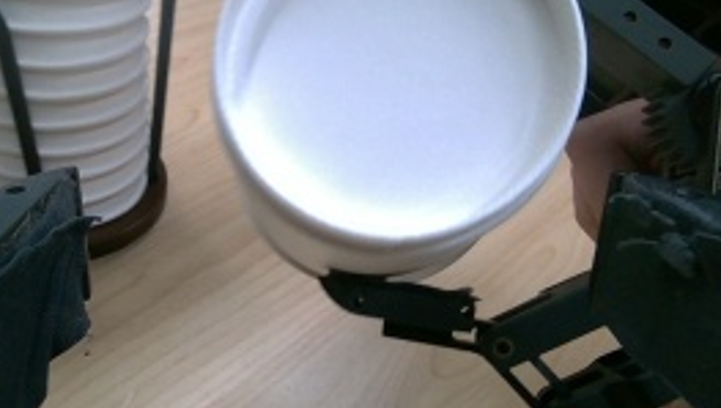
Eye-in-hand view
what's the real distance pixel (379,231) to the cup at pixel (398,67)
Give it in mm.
That's roughly 32 mm.
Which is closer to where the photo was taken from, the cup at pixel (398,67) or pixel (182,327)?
That would be the cup at pixel (398,67).
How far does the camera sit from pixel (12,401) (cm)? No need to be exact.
That's 7 cm.
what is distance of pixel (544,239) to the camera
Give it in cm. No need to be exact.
Approximately 36 cm.
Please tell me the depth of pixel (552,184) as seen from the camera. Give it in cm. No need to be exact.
Somewhere near 41 cm.
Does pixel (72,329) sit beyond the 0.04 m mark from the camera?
yes
